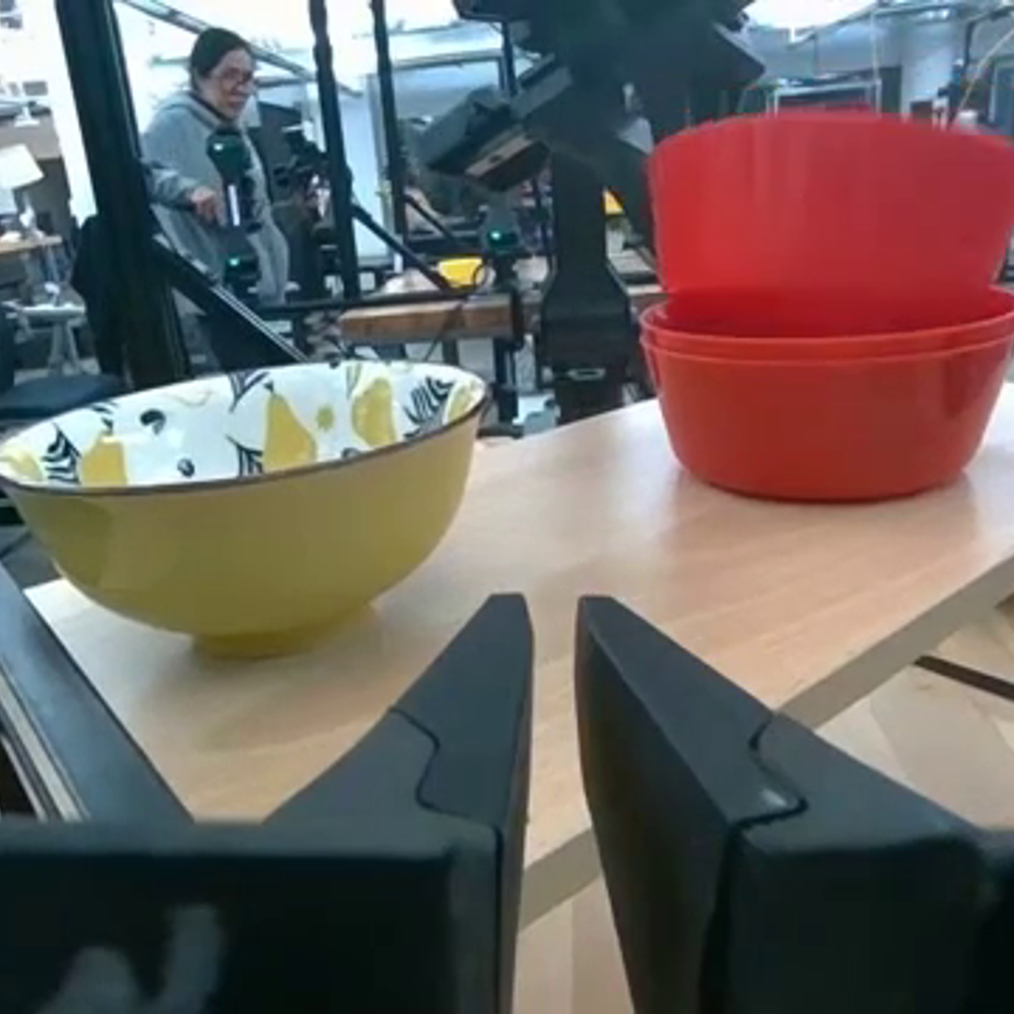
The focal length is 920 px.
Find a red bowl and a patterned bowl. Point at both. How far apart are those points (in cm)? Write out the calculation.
Red bowl: at (812, 201), depth ≈ 25.7 cm
Patterned bowl: at (235, 497), depth ≈ 17.0 cm
Difference across the image ≈ 16.4 cm
Depth difference = 25.7 − 17.0 = 8.7 cm
Total distance = √(difference across the image² + depth difference²) = √(16.4² + 8.7²) = 18.6 cm
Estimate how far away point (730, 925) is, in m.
0.062
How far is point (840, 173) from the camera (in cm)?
25.2
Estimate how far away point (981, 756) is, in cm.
39.1
